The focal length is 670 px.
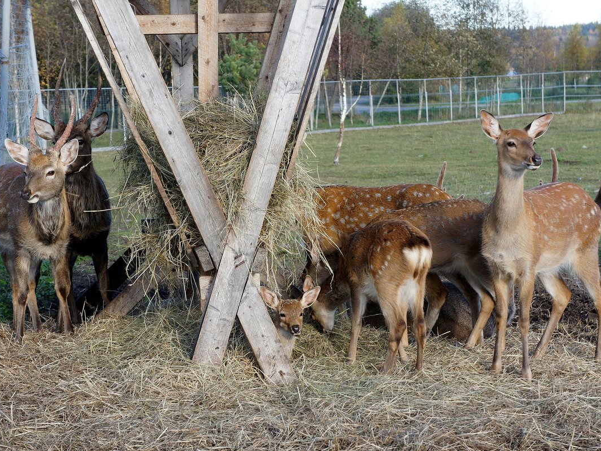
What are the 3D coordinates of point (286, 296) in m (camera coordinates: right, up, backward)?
(-0.12, -0.59, -5.58)

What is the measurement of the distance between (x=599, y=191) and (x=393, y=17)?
41.3 meters

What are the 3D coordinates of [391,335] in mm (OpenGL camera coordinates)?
(653, -793, -4786)

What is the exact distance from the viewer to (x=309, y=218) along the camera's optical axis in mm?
5027

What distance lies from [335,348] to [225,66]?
679 inches

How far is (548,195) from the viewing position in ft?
18.0

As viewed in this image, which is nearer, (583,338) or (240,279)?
(240,279)

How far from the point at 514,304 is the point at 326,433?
8.25 feet

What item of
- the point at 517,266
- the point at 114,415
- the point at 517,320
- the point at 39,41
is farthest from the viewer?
the point at 39,41

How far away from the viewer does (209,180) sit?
448cm

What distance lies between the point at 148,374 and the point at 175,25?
101 inches

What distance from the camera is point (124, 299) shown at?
5.61 m

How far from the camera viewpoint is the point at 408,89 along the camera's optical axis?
30916 millimetres

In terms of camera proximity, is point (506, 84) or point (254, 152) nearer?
point (254, 152)

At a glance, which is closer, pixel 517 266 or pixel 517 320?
pixel 517 266

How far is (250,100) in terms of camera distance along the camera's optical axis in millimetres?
5029

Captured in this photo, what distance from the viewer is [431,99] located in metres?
30.5

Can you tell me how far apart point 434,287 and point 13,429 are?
3.41 metres

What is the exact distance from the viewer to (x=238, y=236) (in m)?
4.44

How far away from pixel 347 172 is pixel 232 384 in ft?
38.7

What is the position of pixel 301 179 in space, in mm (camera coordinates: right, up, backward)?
(11, 345, -4977)

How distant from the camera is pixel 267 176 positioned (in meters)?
4.44

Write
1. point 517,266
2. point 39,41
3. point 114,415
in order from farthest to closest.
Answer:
point 39,41 → point 517,266 → point 114,415
